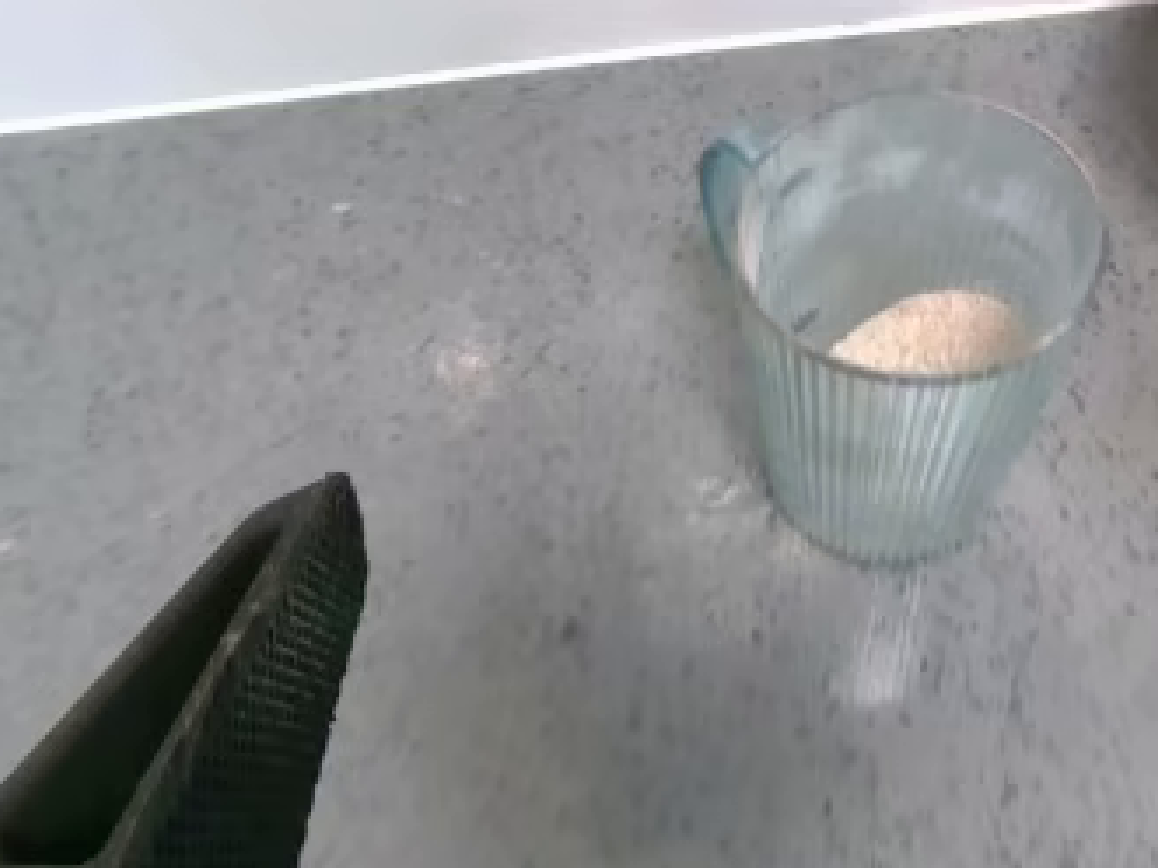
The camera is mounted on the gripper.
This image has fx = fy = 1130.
If a grasp were aimed at the exact centre of this view, on which side of the gripper would the cup be, left or right?
1) left
2) right
2) right
Pushing the cup from its right side in the image, would it travel toward the edge or the middle of the photo?
1) the edge
2) the middle
2) the middle
